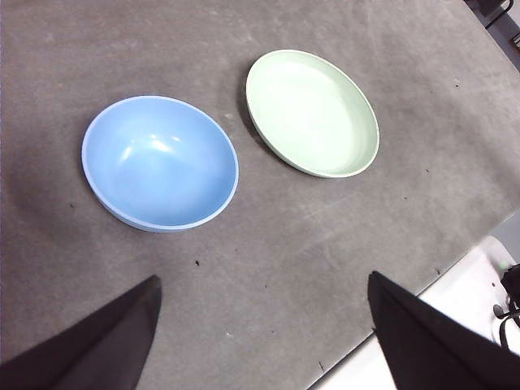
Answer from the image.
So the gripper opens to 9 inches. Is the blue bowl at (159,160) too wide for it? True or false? False
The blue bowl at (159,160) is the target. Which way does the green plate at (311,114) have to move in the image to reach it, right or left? Left
